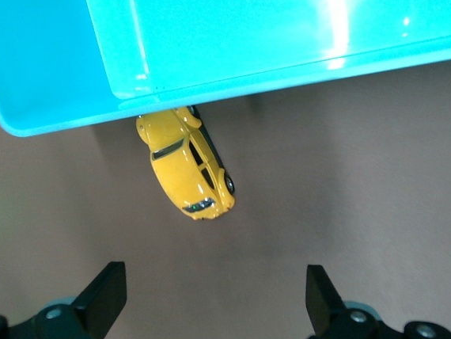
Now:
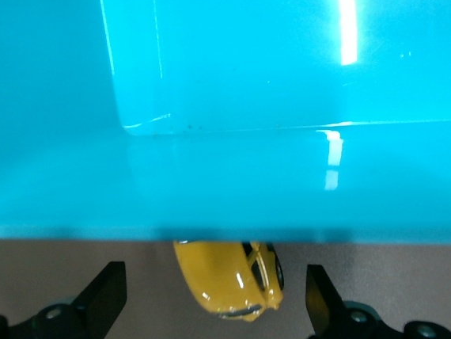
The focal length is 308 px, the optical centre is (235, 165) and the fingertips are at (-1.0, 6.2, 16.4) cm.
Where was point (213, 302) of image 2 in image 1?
[179, 200]
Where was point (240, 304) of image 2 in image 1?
[199, 198]
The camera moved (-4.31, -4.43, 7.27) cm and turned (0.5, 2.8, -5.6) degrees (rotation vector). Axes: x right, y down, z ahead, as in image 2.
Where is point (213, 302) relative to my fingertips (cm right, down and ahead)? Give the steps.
Match in image 1: (179, 200)
Lens distortion: small
With the camera's turn undone = (179, 200) rotated by (-0.5, -2.8, 5.6) degrees = (160, 197)
Shift in y = 197 - 302 = -105 px
Pixels from centre = 197 - 165 = 32 px
Depth = (focal length · move down - pixels from centre · move ahead) / shift = (308 · (-4.43) - 32 · 7.27) / (-105) = (-1364.44 - 232.64) / (-105) = -1597.08 / (-105) = 15.2 cm
Right of the camera = (x - centre x) · depth / focal length = (213 - 235) · 15.2 / 308 = -1.1 cm
Down from the camera = (y - centre y) · depth / focal length = (302 - 165) · 15.2 / 308 = 6.8 cm
From the fingertips = (right, down, depth) - fingertips = (-1.1, 6.8, 15.2) - (-1.0, 6.2, 16.4) = (-0.1, 0.6, -1.2) cm
Between the fingers? yes
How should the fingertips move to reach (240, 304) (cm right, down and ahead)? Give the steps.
Match in image 1: (199, 198)
Lens distortion: small
With the camera's turn undone = (199, 198) rotated by (-0.5, -2.8, 5.6) degrees = (180, 197)
Shift in y = 197 - 304 = -107 px
Pixels from centre = 197 - 165 = 32 px
Depth = (focal length · move down - pixels from centre · move ahead) / shift = (308 · (-4.43) - 32 · 7.27) / (-107) = (-1364.44 - 232.64) / (-107) = -1597.08 / (-107) = 14.9 cm
Right of the camera = (x - centre x) · depth / focal length = (240 - 235) · 14.9 / 308 = 0.2 cm
Down from the camera = (y - centre y) · depth / focal length = (304 - 165) · 14.9 / 308 = 6.7 cm
From the fingertips = (right, down, depth) - fingertips = (0.2, 6.7, 14.9) - (-1.0, 6.2, 16.4) = (1.2, 0.5, -1.5) cm
Between the fingers? yes
